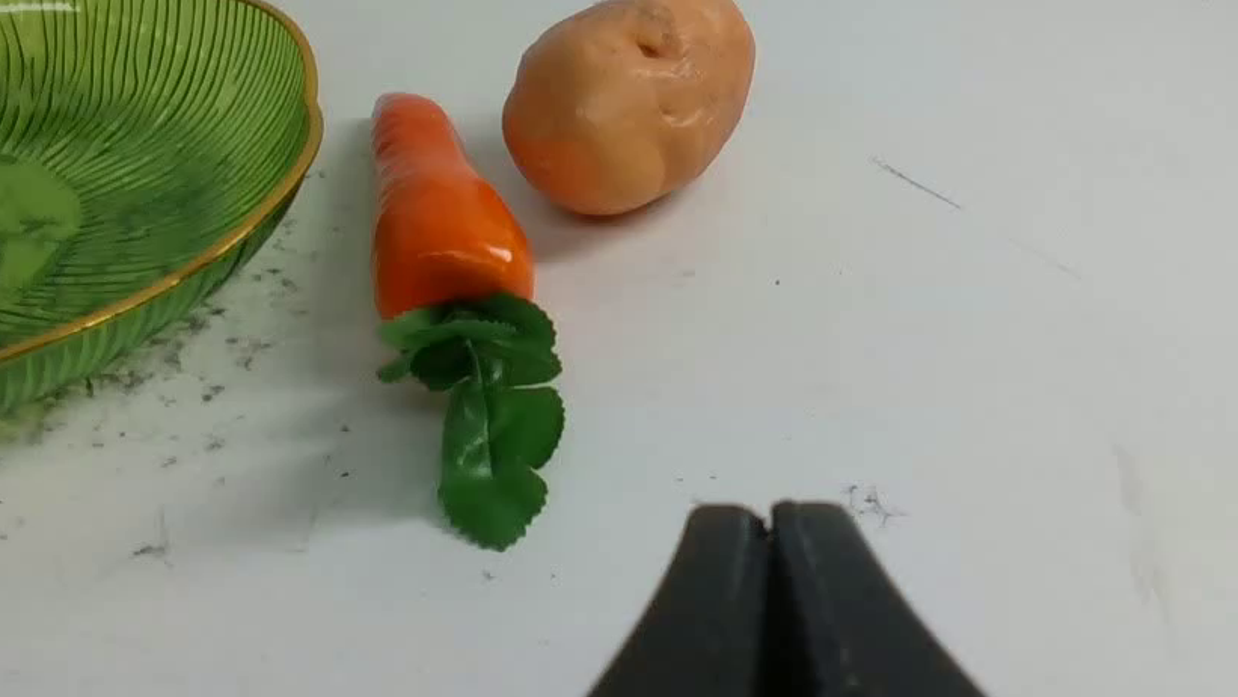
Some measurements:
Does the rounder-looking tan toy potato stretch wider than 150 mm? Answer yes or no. no
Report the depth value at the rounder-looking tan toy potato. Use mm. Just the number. 384
